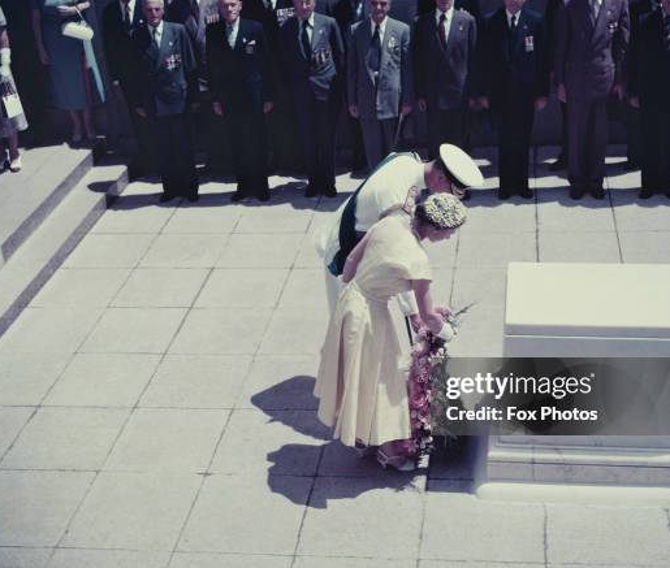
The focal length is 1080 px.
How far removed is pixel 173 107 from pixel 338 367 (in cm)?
479

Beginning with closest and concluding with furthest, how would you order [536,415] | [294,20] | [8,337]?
[536,415], [8,337], [294,20]

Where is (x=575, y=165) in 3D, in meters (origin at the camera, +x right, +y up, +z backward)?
(2.16, 1.06, -9.65)

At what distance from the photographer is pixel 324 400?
20.0 feet

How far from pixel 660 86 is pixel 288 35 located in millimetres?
3308

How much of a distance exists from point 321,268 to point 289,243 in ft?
2.08

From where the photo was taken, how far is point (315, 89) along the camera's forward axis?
387 inches

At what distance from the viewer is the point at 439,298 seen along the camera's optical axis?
321 inches

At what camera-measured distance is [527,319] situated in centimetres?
564

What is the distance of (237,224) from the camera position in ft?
32.0

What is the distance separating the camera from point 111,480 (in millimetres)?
6414

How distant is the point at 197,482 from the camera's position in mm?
6320

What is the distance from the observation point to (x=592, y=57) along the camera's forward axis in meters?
9.26

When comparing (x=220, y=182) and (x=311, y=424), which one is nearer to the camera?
(x=311, y=424)

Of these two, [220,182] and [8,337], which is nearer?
[8,337]

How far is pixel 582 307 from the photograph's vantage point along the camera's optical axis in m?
5.71

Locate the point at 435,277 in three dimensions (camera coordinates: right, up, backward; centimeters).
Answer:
(79, 5, -850)

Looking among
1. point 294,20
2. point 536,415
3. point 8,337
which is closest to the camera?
point 536,415

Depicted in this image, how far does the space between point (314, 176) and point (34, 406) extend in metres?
3.88

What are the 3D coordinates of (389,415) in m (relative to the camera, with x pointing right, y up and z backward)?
(0.30, -0.73, -5.97)

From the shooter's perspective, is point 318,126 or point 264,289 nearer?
point 264,289

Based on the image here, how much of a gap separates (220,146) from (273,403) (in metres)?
4.59

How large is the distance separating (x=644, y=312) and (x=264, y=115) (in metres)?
5.48
